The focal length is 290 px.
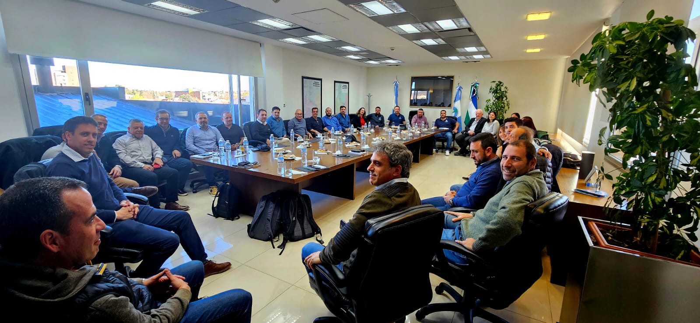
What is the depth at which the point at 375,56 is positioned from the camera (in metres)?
8.35

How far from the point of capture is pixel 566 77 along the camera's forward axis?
25.3 ft

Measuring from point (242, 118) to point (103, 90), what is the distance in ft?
9.03

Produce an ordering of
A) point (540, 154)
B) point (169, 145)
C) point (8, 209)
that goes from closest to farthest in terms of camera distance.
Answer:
point (8, 209), point (540, 154), point (169, 145)

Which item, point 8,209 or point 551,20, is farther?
point 551,20

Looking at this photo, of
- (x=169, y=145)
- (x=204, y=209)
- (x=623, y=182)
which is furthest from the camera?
(x=169, y=145)

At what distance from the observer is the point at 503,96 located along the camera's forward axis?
8.99 m

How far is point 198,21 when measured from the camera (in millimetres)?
4855

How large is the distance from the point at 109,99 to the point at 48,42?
1084mm

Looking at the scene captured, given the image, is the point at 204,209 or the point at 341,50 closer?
the point at 204,209

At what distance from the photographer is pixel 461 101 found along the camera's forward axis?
9.84 metres

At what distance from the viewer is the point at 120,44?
437cm

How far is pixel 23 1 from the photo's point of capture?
11.3 ft

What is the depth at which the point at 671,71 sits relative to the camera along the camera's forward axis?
108 cm

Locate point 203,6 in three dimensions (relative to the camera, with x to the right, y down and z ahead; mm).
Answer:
(-2068, -2182, 4027)

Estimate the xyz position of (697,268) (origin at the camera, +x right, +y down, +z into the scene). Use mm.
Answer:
(1314, 406, 1082)

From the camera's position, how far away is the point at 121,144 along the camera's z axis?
3.71m

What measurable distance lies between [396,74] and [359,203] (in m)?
8.10

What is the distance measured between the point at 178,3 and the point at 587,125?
6.81 metres

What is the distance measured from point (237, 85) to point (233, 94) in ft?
0.73

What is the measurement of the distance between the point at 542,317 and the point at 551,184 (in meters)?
1.12

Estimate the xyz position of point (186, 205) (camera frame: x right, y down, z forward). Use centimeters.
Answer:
(-216, 59, 379)

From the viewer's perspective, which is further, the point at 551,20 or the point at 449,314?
the point at 551,20
